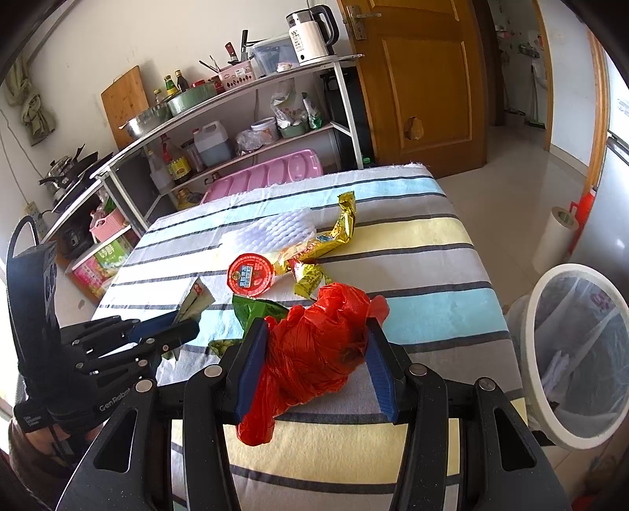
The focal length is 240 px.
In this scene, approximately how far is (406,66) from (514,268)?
0.96 m

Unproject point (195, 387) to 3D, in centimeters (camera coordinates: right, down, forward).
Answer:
(-3.8, 4.0, 6.5)

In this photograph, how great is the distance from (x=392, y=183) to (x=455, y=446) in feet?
1.05

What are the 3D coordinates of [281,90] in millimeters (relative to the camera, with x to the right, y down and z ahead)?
(-135, -749, 839)

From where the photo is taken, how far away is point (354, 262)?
0.773 feet

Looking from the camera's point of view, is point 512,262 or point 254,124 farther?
point 254,124

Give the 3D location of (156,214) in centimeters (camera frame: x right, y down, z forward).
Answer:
(-77.7, -24.6, 100.2)

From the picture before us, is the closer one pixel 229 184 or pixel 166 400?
pixel 166 400

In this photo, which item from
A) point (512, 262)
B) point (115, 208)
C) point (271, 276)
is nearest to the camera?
point (271, 276)

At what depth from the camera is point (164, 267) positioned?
333 millimetres

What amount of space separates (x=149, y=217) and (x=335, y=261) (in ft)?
3.50

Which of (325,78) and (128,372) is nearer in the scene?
(128,372)

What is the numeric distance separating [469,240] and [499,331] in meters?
0.11

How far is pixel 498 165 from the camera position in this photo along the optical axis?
1175mm

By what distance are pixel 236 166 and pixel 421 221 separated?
1132 millimetres

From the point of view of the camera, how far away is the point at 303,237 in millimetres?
259

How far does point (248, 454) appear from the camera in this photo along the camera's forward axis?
0.13 m

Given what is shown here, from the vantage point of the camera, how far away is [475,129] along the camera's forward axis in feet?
3.27

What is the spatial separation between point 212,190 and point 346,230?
971 mm

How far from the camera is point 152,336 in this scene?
5.64 inches

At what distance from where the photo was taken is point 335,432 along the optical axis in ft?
0.44

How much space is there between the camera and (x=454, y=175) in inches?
46.72

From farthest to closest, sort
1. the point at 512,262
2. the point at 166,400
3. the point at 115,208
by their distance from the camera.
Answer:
the point at 115,208 > the point at 512,262 > the point at 166,400
